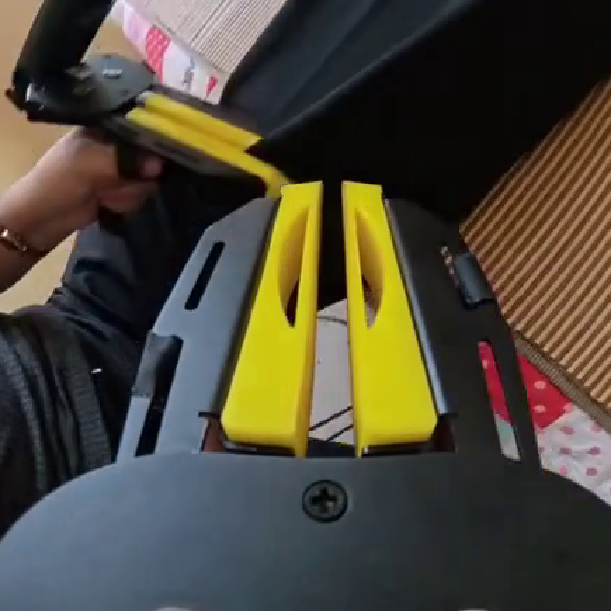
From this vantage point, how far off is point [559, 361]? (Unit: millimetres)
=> Approx. 223mm.
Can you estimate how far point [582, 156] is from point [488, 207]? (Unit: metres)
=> Approx. 0.073m.
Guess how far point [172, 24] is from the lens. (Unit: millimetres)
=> Approx. 461mm.
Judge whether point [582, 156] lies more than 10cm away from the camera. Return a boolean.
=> True
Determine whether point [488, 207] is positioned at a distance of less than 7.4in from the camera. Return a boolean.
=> False
